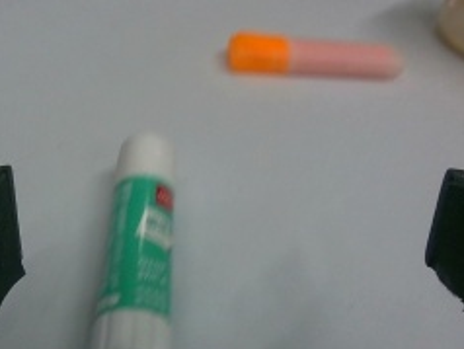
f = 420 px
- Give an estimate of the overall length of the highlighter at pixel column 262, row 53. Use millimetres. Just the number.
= 116
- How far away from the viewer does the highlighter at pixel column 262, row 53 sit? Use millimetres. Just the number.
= 265
